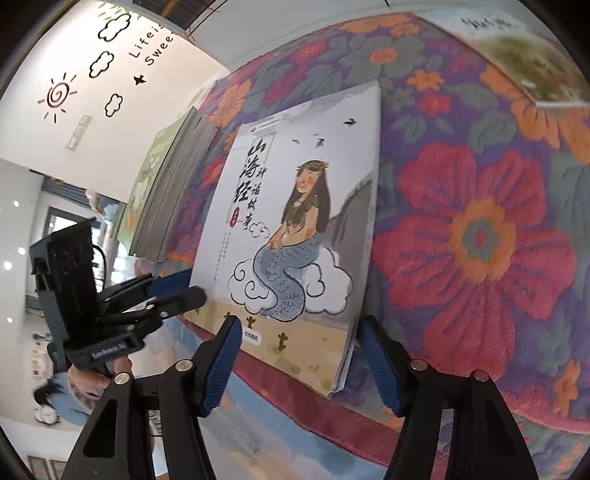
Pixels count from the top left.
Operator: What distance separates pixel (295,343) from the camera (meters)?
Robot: 0.128
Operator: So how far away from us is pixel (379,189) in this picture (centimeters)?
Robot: 12.0
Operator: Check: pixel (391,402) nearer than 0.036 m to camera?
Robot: No.
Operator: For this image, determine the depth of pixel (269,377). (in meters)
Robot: 0.136
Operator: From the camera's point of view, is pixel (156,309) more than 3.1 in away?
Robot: Yes.
